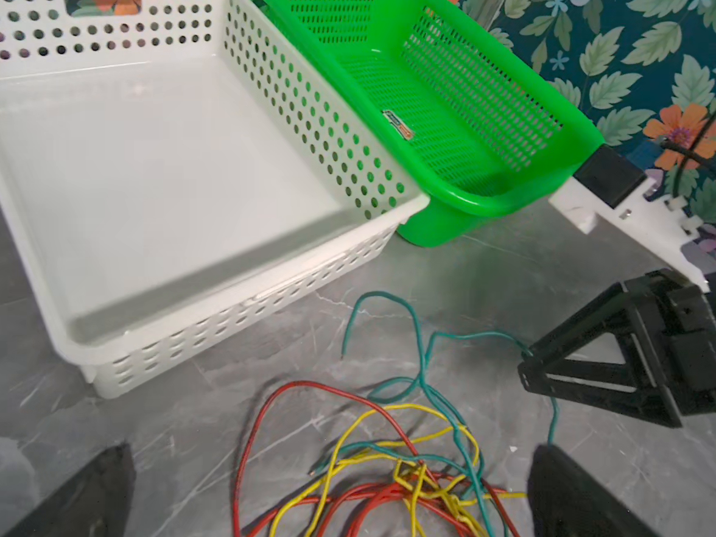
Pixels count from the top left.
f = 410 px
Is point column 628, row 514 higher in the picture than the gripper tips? no
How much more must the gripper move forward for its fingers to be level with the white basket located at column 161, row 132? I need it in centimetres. approx. 32.9 centimetres
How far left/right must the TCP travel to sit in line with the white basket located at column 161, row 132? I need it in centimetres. left by 17.0 centimetres
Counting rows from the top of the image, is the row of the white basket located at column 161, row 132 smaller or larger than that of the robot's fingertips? smaller
